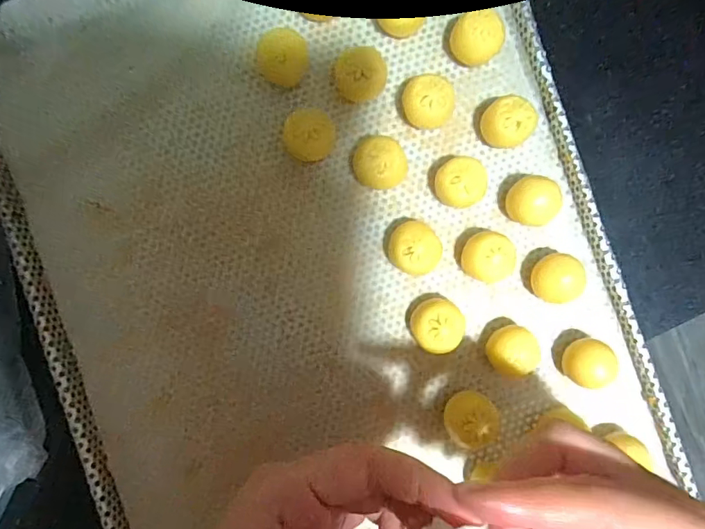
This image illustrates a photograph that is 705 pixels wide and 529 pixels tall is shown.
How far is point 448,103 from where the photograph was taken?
246mm

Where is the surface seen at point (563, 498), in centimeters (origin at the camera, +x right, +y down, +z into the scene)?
(6.6, 7.3, 14.3)

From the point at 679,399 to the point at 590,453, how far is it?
117.6cm

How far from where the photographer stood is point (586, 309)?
26.8cm

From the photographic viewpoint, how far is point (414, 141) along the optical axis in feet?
0.875

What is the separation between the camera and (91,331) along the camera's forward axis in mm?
259

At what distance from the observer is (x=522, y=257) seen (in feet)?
0.876

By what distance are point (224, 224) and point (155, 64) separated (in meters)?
0.098

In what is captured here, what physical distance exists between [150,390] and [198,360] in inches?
1.21

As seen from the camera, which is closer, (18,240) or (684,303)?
(18,240)

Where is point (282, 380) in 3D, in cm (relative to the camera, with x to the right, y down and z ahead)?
(-3.9, 6.5, 25.9)

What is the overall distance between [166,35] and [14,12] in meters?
0.077

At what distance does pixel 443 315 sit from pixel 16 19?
0.278 m

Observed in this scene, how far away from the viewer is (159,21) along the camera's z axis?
256mm

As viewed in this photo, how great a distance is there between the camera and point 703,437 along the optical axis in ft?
3.555

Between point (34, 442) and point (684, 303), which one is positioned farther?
point (684, 303)

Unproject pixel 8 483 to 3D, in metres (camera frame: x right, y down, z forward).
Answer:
(-0.181, 0.115, 0.241)

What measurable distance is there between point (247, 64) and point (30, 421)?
0.232m

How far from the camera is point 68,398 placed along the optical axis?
24.4cm

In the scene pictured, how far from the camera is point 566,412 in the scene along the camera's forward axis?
10.21 inches
